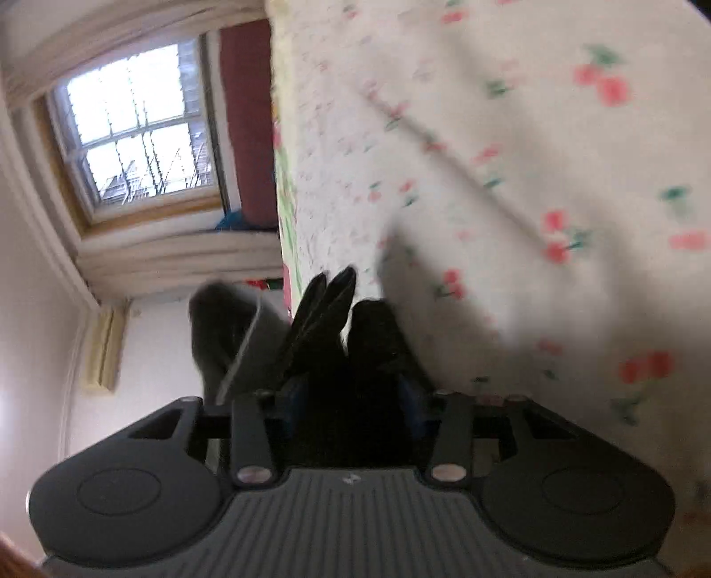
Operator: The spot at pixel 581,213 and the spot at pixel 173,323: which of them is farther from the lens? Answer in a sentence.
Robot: Given the spot at pixel 581,213 and the spot at pixel 173,323, the farther one from the lens is the spot at pixel 173,323.
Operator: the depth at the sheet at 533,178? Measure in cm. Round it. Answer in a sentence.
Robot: The distance between the lens and the sheet at 533,178 is 8 cm.
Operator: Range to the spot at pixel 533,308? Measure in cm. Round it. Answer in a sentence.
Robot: The estimated depth of the spot at pixel 533,308 from the camera is 9 cm.
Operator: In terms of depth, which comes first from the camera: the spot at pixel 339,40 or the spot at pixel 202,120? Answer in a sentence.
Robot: In the depth comparison of the spot at pixel 339,40 and the spot at pixel 202,120, the closer one is the spot at pixel 339,40.
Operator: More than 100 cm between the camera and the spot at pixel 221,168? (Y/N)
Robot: Y.
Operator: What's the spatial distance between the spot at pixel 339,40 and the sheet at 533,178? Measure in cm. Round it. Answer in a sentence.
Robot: The actual distance between the spot at pixel 339,40 and the sheet at 533,178 is close to 24 cm.
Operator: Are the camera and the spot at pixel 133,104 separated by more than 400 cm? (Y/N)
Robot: N.
